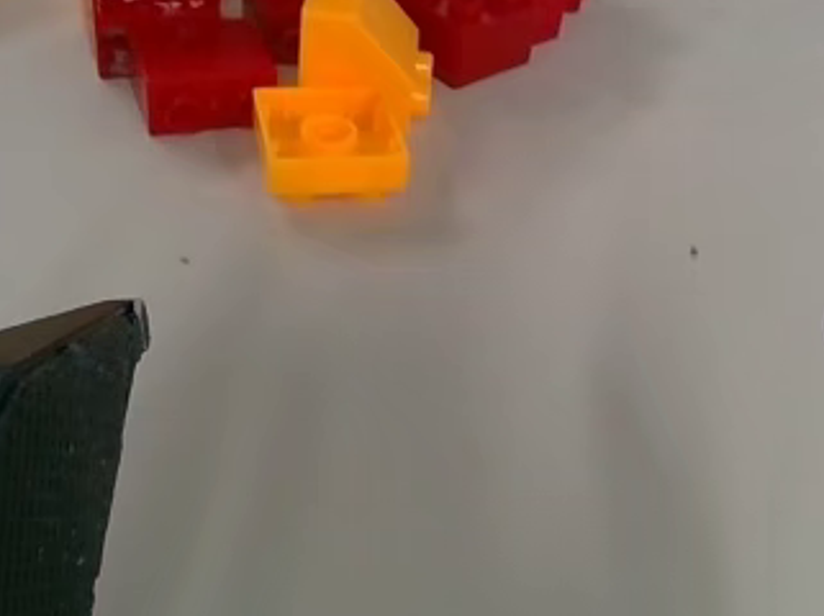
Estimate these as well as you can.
What's the camera depth reading for the small studded plastic block at column 334, row 145 in centimetres? Leave out the unit. 22.3
For a two-finger grasp, how wide is the small studded plastic block at column 334, row 145 in centimetres? Leave out the unit. 3.2
